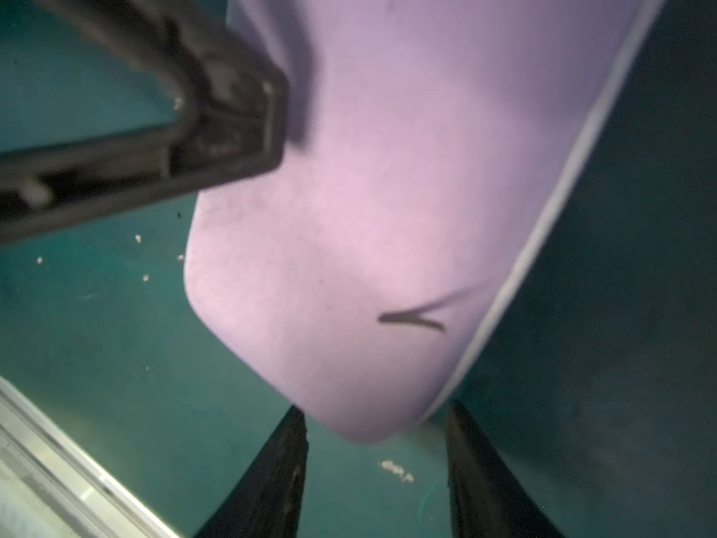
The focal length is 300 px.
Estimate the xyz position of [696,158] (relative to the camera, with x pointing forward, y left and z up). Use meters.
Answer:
(0.066, -0.079, 0.024)

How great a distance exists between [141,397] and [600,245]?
0.201m

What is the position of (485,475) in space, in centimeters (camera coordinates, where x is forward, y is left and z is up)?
(6.8, -2.8, -4.3)

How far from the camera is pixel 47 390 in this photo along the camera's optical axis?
0.185 metres

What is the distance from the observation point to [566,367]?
0.087m

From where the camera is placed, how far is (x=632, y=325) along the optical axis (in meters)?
0.079

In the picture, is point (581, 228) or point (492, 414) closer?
point (581, 228)

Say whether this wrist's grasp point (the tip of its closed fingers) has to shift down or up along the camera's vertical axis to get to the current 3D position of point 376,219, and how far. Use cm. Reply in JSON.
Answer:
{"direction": "up", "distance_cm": 5.7}

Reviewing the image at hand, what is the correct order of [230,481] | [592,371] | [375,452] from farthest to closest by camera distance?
[230,481], [375,452], [592,371]

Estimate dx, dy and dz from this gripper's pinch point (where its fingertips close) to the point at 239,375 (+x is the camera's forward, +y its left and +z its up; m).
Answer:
(0.034, 0.054, 0.005)

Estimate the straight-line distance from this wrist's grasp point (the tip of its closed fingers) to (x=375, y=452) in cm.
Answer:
2.7

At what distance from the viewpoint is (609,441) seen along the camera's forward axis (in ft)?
0.289

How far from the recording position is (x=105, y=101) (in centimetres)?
12.0

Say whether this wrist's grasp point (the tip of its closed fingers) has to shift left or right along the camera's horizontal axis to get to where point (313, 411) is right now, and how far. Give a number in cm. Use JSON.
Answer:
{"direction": "left", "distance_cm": 1.8}

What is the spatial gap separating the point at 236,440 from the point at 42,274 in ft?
0.422

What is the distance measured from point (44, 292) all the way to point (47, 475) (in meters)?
0.124

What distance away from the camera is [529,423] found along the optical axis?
3.72 inches

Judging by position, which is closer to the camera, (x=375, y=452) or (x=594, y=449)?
(x=594, y=449)

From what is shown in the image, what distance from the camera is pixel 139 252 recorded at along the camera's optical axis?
0.133 metres

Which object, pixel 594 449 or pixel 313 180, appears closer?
pixel 313 180

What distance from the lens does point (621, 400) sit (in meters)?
0.084

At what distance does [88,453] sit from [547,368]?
0.806ft

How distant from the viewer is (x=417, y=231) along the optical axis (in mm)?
64

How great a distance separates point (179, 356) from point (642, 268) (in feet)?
0.562

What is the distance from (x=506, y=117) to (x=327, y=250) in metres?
0.046

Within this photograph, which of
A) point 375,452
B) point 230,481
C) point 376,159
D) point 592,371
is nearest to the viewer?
point 376,159

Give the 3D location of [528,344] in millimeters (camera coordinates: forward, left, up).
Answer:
(89, -51, -21)
